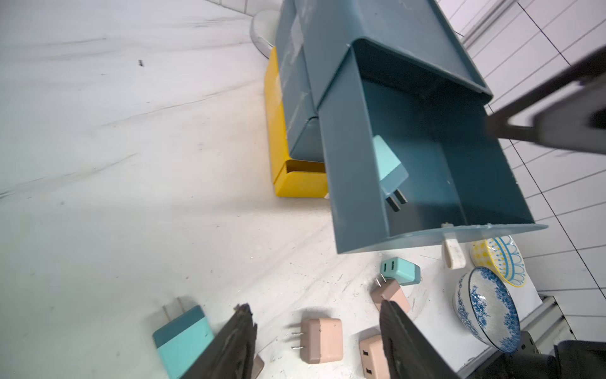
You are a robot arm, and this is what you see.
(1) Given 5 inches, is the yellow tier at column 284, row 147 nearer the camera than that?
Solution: no
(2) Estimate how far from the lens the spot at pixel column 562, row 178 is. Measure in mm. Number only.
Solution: 535
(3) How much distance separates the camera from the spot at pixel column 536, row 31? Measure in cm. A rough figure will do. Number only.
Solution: 57
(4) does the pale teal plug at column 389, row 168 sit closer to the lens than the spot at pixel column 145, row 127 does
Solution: yes
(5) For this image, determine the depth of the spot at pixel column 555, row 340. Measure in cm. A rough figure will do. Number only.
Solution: 49
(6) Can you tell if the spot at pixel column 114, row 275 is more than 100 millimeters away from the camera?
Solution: yes
